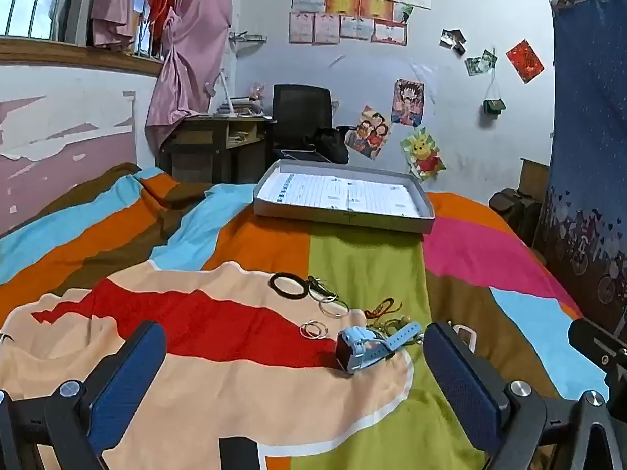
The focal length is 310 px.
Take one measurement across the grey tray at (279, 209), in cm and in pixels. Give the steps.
True size ≈ 37.1 cm
Edges: (257, 185), (431, 204)
Size in pixels = √((431 - 257)² + (204 - 185)²) = 175 px
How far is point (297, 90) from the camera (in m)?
2.121
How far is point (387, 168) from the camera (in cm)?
236.2
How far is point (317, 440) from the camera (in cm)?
23.2
